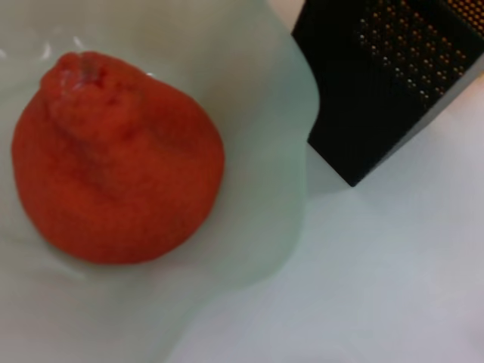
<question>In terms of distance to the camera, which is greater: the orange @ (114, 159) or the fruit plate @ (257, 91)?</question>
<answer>The fruit plate is further.</answer>
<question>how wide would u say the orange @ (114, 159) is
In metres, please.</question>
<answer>Just about 0.083 metres.</answer>
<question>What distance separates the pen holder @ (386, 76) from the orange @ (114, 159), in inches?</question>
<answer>Roughly 4.4 inches in a straight line.</answer>
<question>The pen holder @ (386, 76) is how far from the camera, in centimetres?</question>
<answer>About 18.6 centimetres.</answer>
